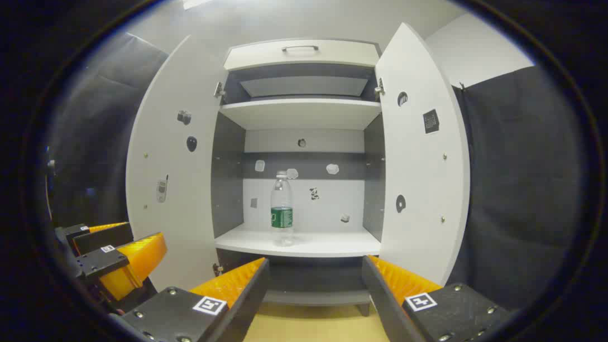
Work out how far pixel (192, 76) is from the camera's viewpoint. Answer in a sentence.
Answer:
In camera coordinates, pixel (192, 76) has a depth of 29.5 centimetres.
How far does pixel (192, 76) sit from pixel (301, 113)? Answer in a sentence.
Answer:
Taking depth into account, pixel (301, 113) and pixel (192, 76) are 36.1 centimetres apart.
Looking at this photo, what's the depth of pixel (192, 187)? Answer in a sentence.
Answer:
Relative to the camera, pixel (192, 187) sits at a depth of 35.7 centimetres.
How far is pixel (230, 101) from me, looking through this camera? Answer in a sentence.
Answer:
By my estimate, pixel (230, 101) is 52.8 centimetres from the camera.
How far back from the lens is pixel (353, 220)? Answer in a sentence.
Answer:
The camera is separated from pixel (353, 220) by 66.9 centimetres.
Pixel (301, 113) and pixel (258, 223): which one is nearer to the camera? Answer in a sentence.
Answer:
From the camera's viewpoint, the closer of pixel (301, 113) and pixel (258, 223) is pixel (301, 113).
